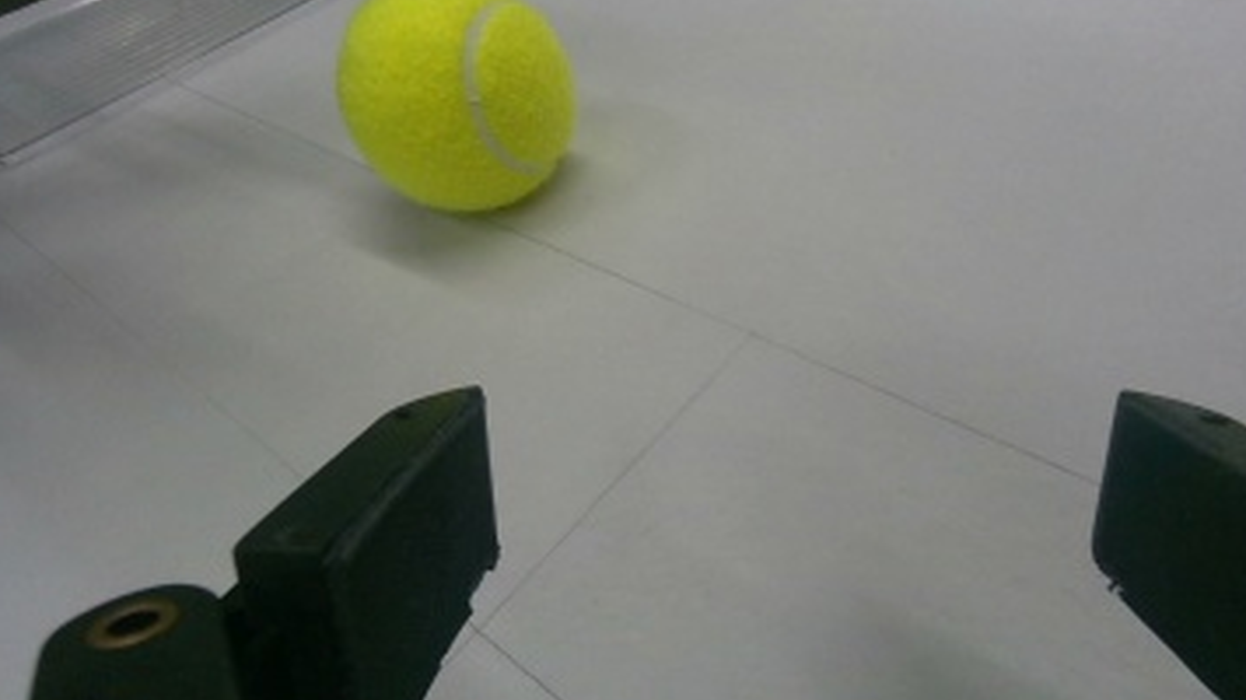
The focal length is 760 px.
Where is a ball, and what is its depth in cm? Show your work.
Location: (456, 92)
Endpoints: (337, 92), (572, 92)
Span in pixels = 572 - 337 = 235 px
True span ~ 6.3 cm
Distance = focal length * true span / span in pixels = 760 * 6.3 / 235 = 20.4 cm
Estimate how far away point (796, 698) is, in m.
0.13
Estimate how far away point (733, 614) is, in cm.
14.5
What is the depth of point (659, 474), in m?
0.17
